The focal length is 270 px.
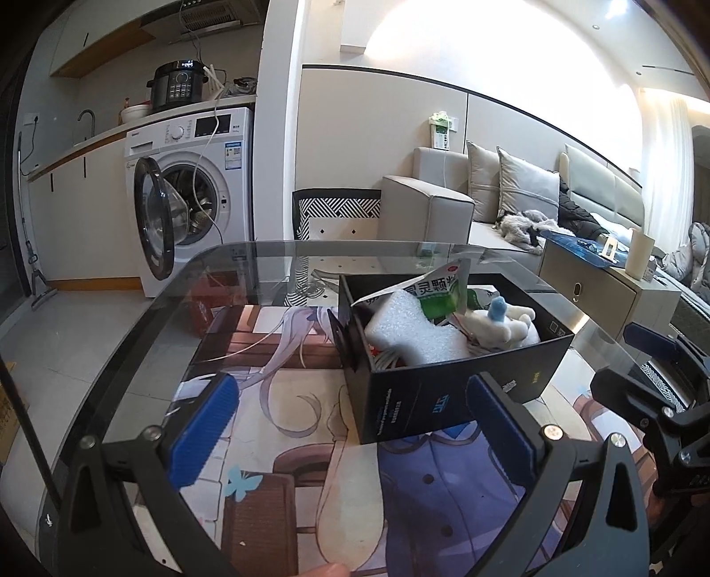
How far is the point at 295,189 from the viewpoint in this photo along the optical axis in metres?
1.514

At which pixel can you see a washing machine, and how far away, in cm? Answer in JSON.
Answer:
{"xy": [195, 195], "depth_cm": 93.3}

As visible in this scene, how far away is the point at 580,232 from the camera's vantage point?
118.6 centimetres

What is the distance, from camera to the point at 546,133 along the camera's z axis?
1395 mm

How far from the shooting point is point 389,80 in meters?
1.229

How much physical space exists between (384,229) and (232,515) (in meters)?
1.511

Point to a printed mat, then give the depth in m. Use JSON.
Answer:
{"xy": [283, 425], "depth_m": 0.179}

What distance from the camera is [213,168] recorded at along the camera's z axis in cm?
88.5

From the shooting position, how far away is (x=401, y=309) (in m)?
0.165

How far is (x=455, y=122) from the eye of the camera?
1.373 meters

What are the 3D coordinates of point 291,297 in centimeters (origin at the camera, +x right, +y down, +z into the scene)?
(-8.2, 0.2, 35.2)

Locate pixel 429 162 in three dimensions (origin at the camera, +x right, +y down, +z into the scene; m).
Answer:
(0.433, -0.758, 1.379)

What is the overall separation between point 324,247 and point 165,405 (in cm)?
42.2

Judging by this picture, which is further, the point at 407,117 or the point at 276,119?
the point at 407,117

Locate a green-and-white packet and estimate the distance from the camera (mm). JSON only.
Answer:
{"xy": [443, 290], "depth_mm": 183}

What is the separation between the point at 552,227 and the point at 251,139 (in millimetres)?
1422

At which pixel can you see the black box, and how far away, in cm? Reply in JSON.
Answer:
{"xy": [448, 391], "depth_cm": 15.7}

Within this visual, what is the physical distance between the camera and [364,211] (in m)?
1.607

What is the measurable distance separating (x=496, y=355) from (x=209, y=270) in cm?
43.0
